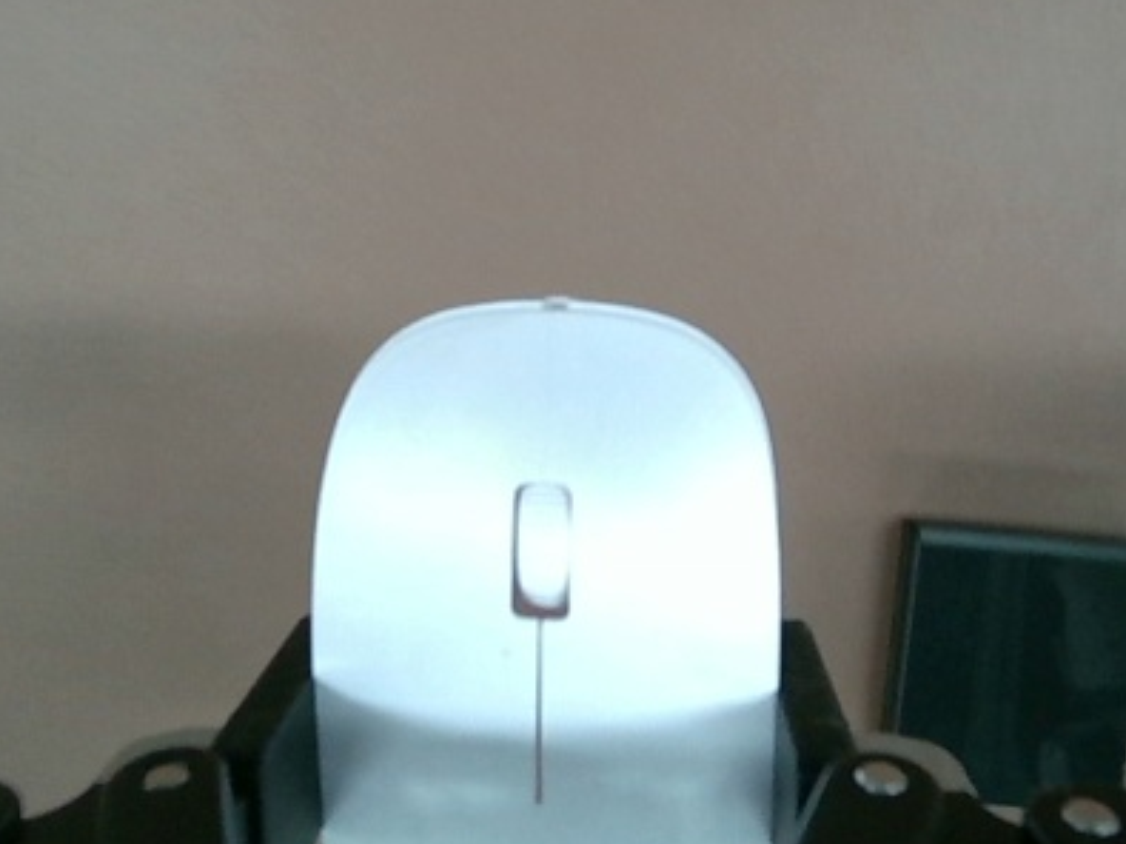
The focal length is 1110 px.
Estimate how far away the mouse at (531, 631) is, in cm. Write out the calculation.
True size ≈ 5.7 cm
Endpoints: (312, 631), (779, 631)
Size in pixels = 779 - 312 = 467 px
Depth = focal length * true size / size in pixels = 1110 * 5.7 / 467 = 13.5 cm
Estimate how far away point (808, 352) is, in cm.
33.4
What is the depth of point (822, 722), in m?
0.130
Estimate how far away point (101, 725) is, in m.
0.346
